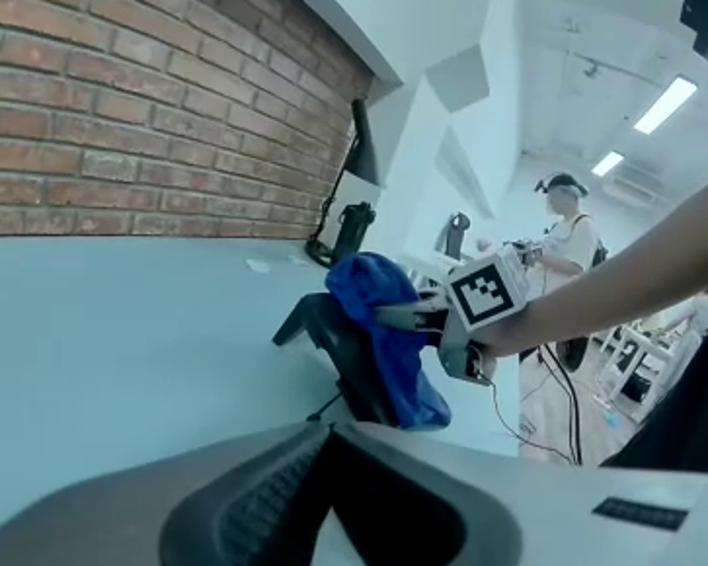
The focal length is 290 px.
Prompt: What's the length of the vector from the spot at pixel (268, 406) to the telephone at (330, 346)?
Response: It comes to 10.2 cm.

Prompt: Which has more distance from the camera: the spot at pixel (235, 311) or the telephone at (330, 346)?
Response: The spot at pixel (235, 311).

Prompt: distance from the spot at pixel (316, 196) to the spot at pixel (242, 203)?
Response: It comes to 32.8 cm.

